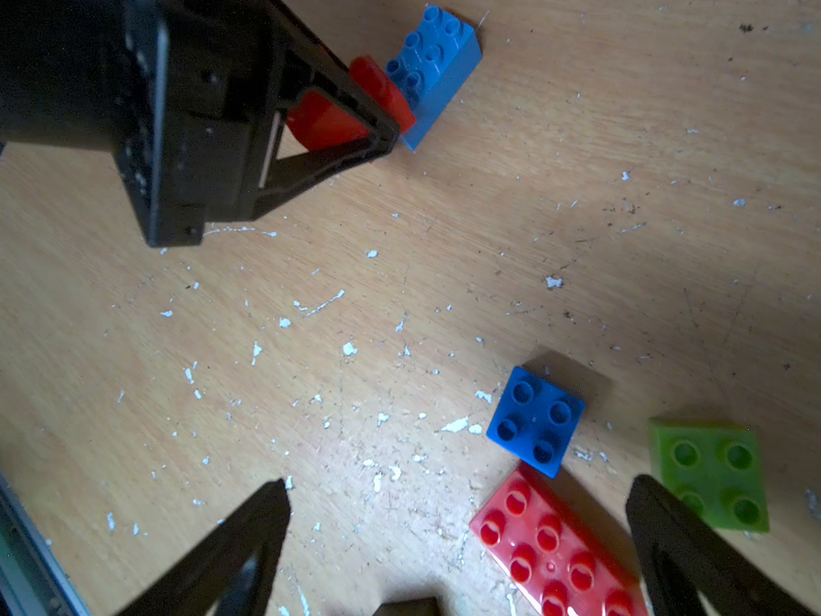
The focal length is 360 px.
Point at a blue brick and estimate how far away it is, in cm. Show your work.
Location: (437, 60)
Endpoints: (397, 56), (453, 96)
Apparent size = √((453 − 397)² + (96 − 56)²) = 69 px
Physical size ≈ 3.6 cm
Distance = focal length × physical size / apparent size = 360 × 3.6 / 69 = 18.8 cm
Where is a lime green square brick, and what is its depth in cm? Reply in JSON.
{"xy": [705, 458], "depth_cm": 12.8}
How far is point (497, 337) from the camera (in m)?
0.18
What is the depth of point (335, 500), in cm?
19.3
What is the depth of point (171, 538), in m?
0.22
